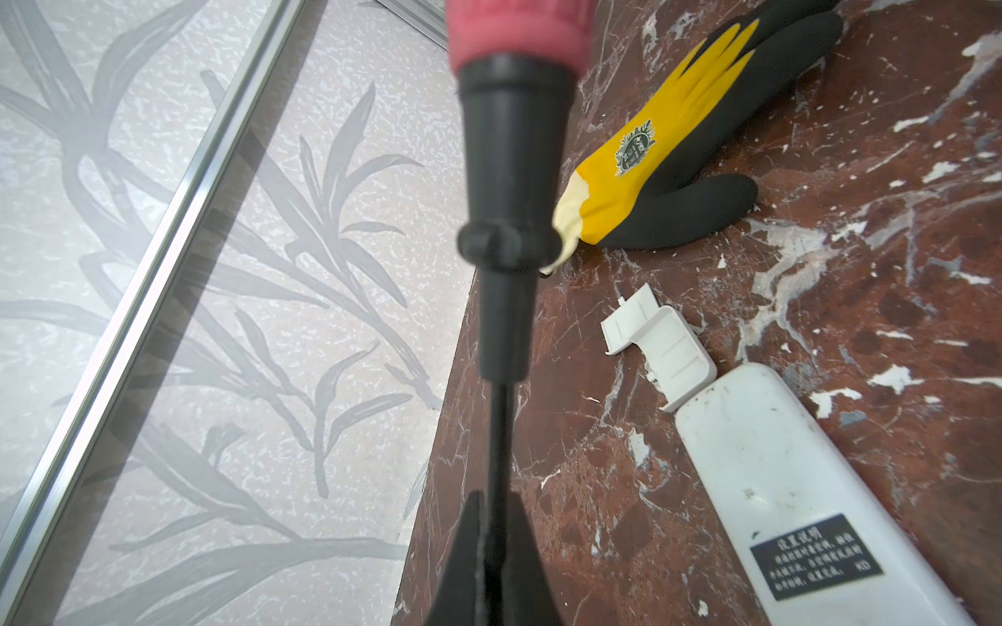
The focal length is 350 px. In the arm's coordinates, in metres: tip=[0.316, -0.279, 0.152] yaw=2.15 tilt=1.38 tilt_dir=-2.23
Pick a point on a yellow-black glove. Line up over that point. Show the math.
Yellow-black glove: at (628, 203)
Where the gripper would land: (758, 555)
Offset right in the picture ≈ 0.015 m, after correcting for the viewing angle (in raw pixels, the point is left of the landing spot)
Offset up in the picture ≈ 0.205 m
Picture right, in the arm's axes = (cos(yaw), sin(yaw)) = (cos(2.15), sin(2.15)) = (-0.547, 0.837)
Picture up, in the arm's axes = (-sin(yaw), cos(yaw)) = (-0.837, -0.547)
Move = offset right × picture right + offset up × picture up = 0.015 × (-0.547, 0.837) + 0.205 × (-0.837, -0.547) = (-0.180, -0.100) m
Target = tip + move = (0.316, -0.279) + (-0.180, -0.100) = (0.136, -0.379) m
Distance to move = √((-0.180)² + (-0.100)²) = 0.206 m
Already lined up (within 0.02 m)? 0.206 ≥ 0.02, so no
